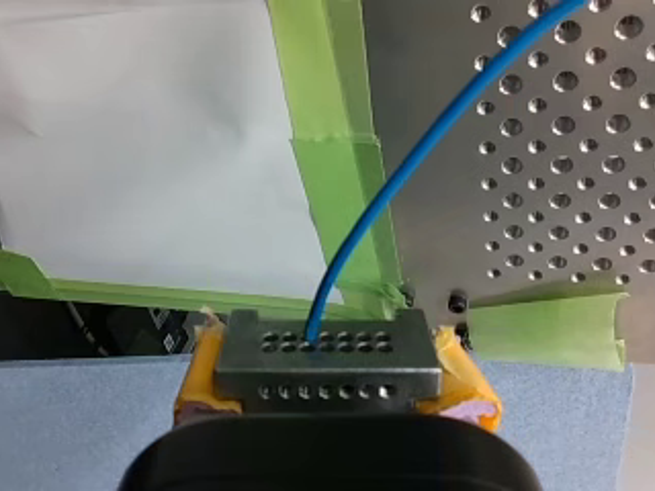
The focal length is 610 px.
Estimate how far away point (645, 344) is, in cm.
33.1
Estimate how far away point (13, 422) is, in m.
0.478
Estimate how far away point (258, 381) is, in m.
0.112
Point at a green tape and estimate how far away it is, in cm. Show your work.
Location: (549, 332)
Endpoints: (471, 331), (615, 331)
Span in the image = 615 − 471 = 144 px
Physical span ≈ 7.4 cm
Depth = focal length × physical span / span in the image = 610 × 7.4 / 144 = 31.3 cm
